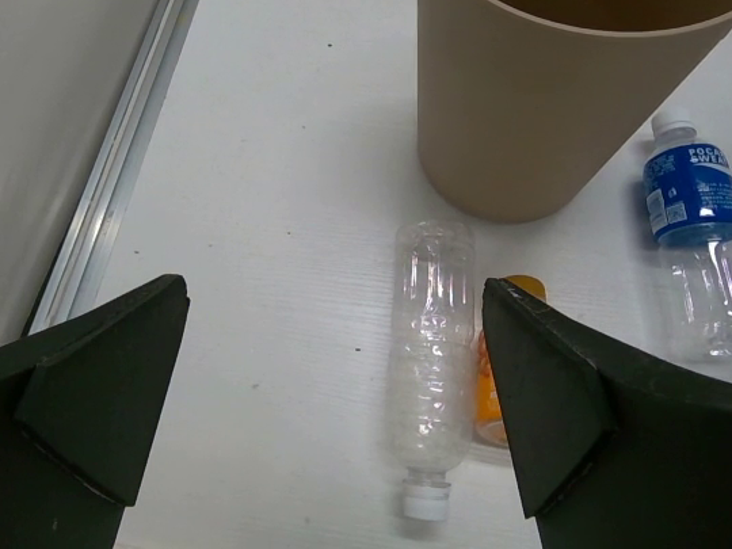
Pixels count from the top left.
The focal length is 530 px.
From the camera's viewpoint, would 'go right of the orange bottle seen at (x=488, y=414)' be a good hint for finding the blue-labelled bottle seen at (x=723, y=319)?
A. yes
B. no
A
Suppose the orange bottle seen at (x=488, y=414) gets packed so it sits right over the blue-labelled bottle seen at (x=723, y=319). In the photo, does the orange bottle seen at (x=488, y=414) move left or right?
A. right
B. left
A
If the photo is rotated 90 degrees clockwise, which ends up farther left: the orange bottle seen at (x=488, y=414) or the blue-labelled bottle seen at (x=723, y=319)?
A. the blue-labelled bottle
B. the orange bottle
B
